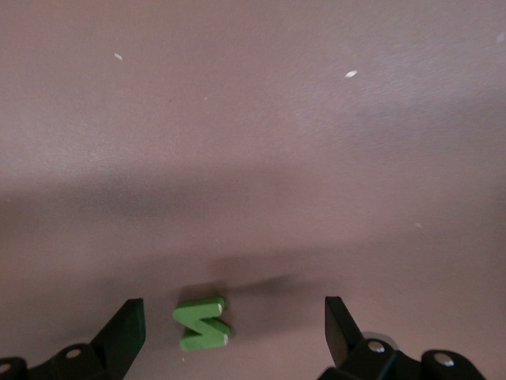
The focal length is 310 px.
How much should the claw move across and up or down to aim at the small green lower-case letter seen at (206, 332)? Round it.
Move 0.02 metres to the left and 0.03 metres down.
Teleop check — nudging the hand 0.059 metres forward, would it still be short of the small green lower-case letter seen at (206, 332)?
no
